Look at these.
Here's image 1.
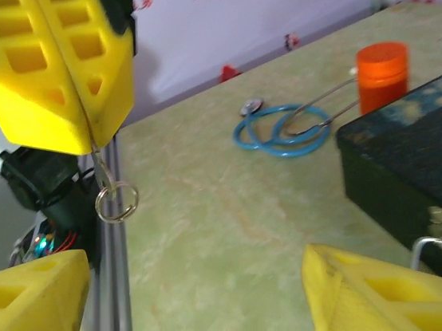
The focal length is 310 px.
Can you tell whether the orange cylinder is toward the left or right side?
Right.
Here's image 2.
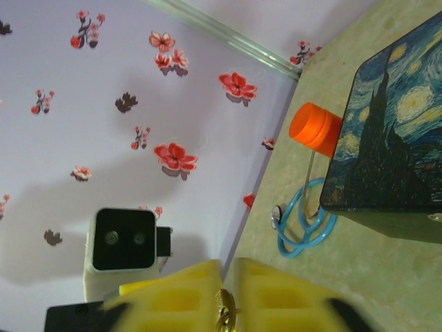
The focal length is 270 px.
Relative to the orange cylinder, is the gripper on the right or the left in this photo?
Left.
